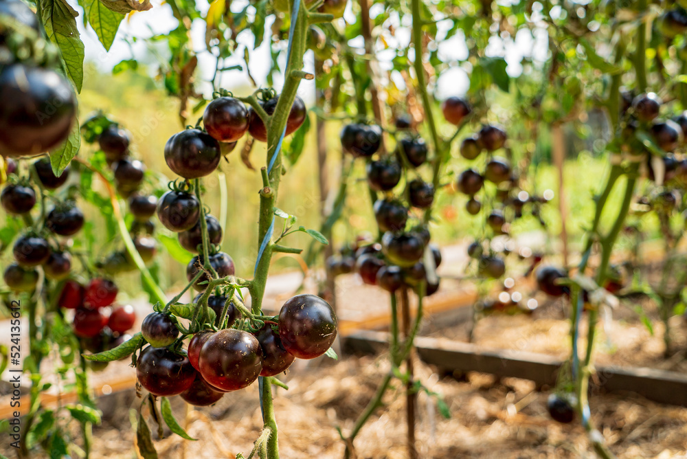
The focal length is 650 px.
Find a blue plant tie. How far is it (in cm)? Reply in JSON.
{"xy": [576, 334], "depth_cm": 95.8}
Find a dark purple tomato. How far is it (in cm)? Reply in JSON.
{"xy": [307, 326], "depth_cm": 45.5}
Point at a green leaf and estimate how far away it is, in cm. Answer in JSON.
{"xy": [66, 150], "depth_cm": 45.9}
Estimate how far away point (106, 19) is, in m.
0.53
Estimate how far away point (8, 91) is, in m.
0.29
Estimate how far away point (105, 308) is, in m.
0.88
